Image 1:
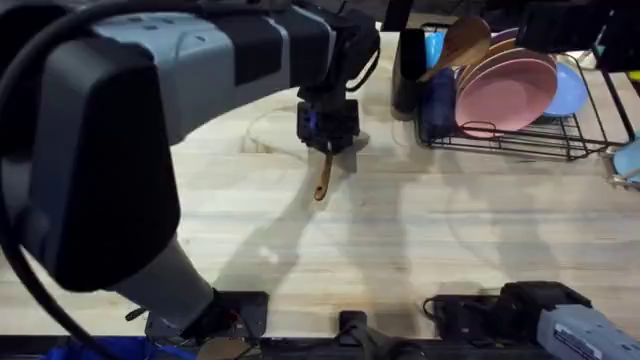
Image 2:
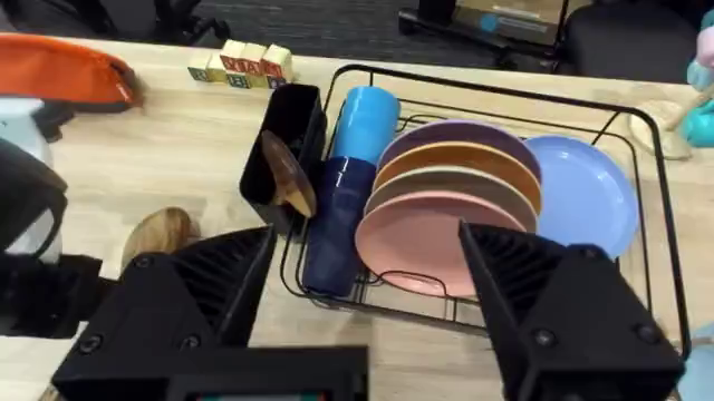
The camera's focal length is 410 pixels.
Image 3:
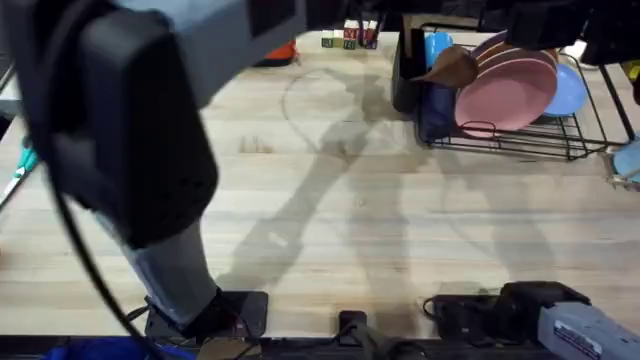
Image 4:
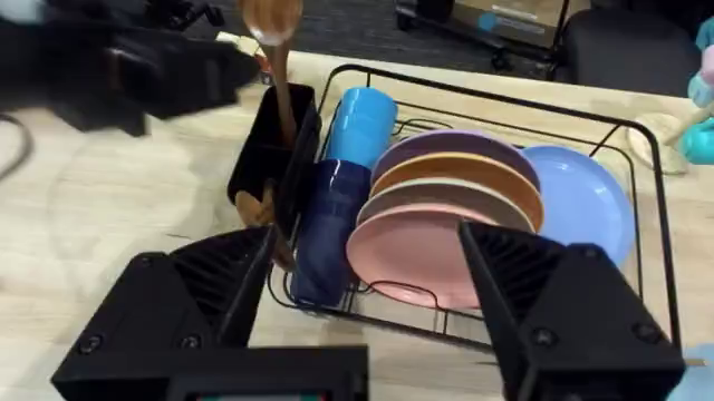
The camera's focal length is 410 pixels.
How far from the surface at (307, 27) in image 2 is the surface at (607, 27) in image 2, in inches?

47.8 inches

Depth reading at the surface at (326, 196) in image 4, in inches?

17.1 inches

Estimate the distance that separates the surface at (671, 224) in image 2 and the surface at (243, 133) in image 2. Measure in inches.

21.3 inches

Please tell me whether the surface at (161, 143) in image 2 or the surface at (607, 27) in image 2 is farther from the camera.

The surface at (607, 27) in image 2

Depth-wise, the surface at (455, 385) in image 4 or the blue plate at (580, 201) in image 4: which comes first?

The surface at (455, 385) in image 4

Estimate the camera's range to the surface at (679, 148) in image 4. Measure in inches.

22.1 inches

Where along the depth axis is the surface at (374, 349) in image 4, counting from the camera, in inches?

18.1 inches

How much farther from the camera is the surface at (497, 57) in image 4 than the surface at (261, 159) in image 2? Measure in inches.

50.7 inches

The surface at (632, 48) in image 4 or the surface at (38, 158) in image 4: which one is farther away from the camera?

The surface at (632, 48) in image 4

